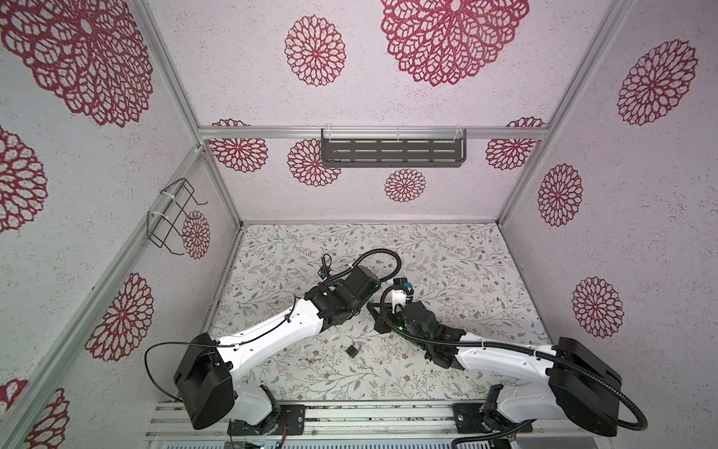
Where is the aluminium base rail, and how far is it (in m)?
(327, 420), 0.767 m
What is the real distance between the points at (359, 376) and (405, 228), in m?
0.649
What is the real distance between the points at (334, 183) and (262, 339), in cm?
79.1
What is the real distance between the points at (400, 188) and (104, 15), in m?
0.955
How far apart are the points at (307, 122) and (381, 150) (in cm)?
26.7
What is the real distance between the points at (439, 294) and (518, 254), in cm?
43.8
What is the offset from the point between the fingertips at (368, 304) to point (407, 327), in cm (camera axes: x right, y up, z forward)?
8.2, -1.9, -17.0
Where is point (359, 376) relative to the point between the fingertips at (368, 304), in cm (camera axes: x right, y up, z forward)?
-2.7, -22.1, 2.5
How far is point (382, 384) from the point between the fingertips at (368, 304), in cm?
23.9
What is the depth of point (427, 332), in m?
0.613
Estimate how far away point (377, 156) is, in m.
0.950
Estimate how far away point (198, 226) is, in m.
0.988
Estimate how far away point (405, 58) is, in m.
0.796
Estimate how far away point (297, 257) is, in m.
1.119
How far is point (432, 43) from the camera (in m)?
0.770
